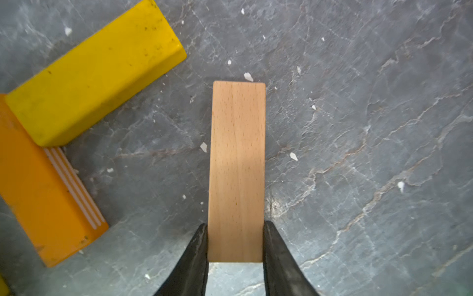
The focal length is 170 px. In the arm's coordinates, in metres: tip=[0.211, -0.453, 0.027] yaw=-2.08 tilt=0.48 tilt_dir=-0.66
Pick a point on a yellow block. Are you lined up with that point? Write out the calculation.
Yellow block: pixel (135, 49)
Going straight down, the gripper lands at: (235, 235)
Gap right in the picture ≈ -0.052 m
Gap up in the picture ≈ 0.096 m
Picture right, in the arm's axes = (cos(yaw), sin(yaw)) = (cos(-2.08), sin(-2.08)) = (-0.487, -0.873)
Picture up, in the arm's axes = (-sin(yaw), cos(yaw)) = (0.873, -0.487)
Move = gap right × picture right + gap up × picture up = -0.052 × (-0.487, -0.873) + 0.096 × (0.873, -0.487) = (0.109, -0.001) m
Target = tip + move = (0.211, -0.453) + (0.109, -0.001) = (0.320, -0.454) m
Length of the move = √(0.109² + (-0.001)²) = 0.109 m
Lined up (within 0.02 m)? 0.109 ≥ 0.02, so no
